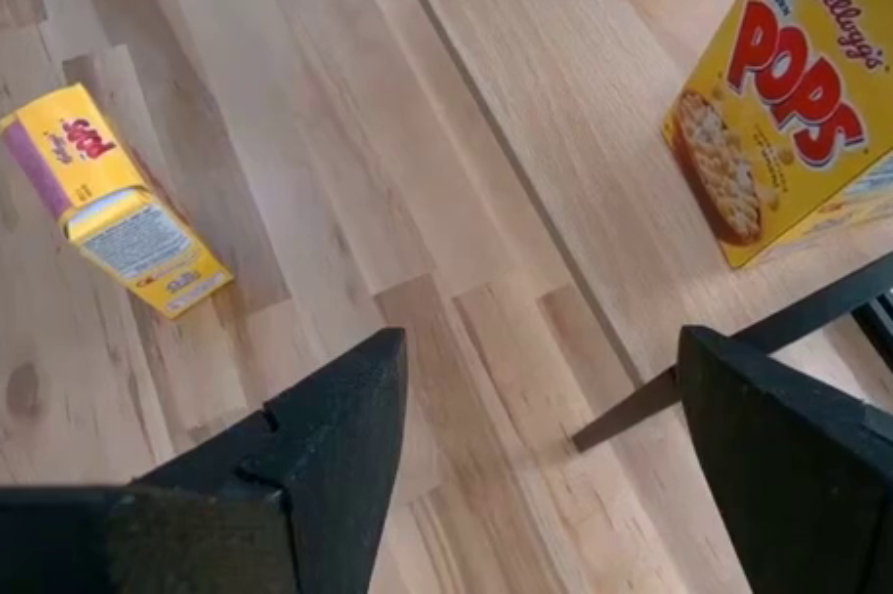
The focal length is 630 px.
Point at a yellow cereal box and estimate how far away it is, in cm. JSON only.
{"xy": [120, 223], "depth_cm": 27.6}
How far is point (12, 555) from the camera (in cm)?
3.6
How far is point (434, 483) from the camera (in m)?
0.351
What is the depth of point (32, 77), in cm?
43.5
